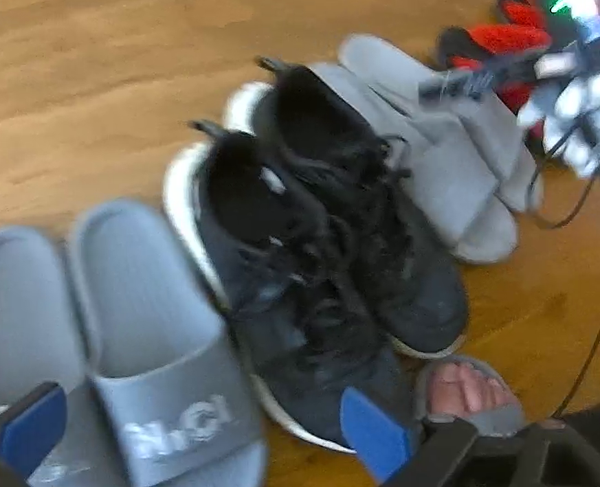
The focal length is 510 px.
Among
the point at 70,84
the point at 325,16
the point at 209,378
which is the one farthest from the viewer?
the point at 325,16

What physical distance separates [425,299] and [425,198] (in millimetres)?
85

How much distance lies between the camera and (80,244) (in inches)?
14.19

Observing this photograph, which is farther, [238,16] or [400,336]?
[238,16]

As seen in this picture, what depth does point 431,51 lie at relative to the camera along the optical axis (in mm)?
571

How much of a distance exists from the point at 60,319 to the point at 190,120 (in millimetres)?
209

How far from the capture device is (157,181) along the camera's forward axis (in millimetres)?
409

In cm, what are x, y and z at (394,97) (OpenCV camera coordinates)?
(9.8, -14.6, 49.5)

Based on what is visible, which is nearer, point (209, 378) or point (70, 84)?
point (209, 378)

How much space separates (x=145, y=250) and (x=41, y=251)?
82 millimetres

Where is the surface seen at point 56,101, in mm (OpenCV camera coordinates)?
(-217, -134, 413)

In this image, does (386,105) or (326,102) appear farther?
(386,105)

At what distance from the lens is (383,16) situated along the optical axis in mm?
569

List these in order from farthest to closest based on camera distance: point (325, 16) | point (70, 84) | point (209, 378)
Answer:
point (325, 16) → point (70, 84) → point (209, 378)

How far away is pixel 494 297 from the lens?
0.463m

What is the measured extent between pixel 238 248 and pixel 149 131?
0.163 meters

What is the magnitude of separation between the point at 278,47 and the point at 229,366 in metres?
0.332

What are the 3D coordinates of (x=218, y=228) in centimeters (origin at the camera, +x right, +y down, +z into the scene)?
(-5.3, -1.0, 33.4)

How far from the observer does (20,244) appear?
350 mm

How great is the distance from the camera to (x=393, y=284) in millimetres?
372

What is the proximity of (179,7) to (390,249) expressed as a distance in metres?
0.340

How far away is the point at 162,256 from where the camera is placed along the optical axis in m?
0.370

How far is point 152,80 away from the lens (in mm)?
447
